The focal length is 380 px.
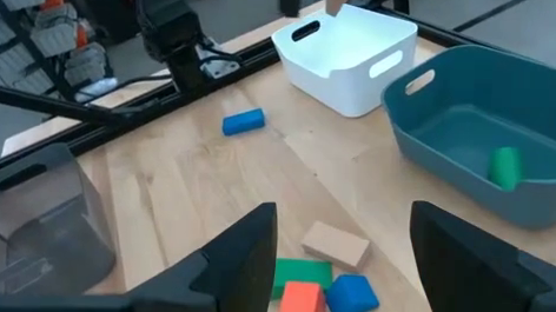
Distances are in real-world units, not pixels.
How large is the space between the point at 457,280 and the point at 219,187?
1.368ft

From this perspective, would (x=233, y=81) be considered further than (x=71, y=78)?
No

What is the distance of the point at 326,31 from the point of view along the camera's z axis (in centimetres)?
61.1

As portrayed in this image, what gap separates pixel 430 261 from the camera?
0.289ft

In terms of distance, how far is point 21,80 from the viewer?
246.1 cm

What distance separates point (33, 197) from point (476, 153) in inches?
21.83

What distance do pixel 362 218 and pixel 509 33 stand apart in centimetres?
217.6

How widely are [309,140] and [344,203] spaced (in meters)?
0.121

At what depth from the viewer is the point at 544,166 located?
357mm

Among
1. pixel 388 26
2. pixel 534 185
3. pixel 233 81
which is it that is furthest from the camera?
pixel 233 81

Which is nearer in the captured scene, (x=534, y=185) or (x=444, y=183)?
(x=534, y=185)

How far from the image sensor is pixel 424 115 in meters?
0.438

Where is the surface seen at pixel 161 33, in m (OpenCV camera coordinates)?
(-0.168, -0.179, 0.567)

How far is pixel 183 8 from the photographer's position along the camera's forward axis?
1.885ft

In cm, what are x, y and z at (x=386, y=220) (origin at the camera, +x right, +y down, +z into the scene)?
(10.8, 6.4, 37.0)

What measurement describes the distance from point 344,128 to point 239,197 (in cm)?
16.1

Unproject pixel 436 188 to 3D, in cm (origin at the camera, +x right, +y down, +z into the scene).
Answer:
(16.3, 3.4, 38.0)

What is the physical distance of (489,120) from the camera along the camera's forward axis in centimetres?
42.4

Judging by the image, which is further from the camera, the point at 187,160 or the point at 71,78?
the point at 71,78

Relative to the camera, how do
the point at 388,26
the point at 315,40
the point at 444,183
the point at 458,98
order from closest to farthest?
the point at 444,183
the point at 458,98
the point at 388,26
the point at 315,40

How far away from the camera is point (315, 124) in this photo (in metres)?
0.518

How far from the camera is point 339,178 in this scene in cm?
43.0

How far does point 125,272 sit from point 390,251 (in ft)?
0.916
